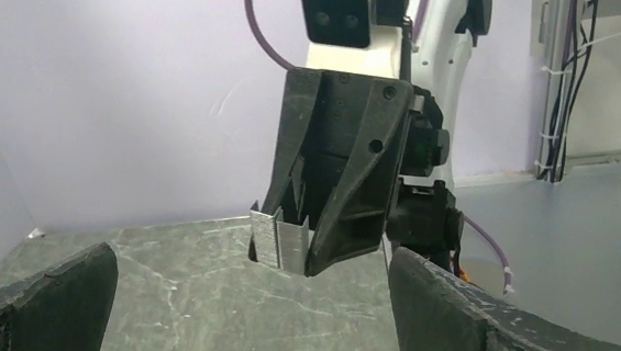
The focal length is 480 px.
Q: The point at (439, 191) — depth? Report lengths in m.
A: ~0.540 m
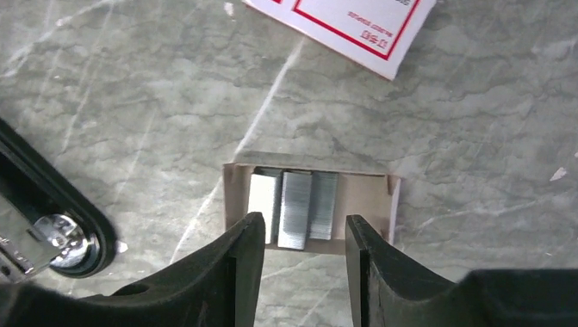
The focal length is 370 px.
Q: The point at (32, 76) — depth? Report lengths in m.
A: ~0.187 m
